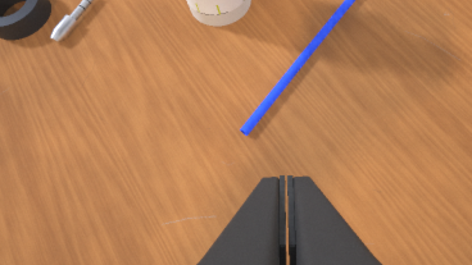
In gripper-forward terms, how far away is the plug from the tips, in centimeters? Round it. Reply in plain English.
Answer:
About 22 cm, forward only.
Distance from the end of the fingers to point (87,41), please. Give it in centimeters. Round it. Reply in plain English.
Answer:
27 cm.
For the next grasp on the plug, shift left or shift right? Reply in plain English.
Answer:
I'm going with left.
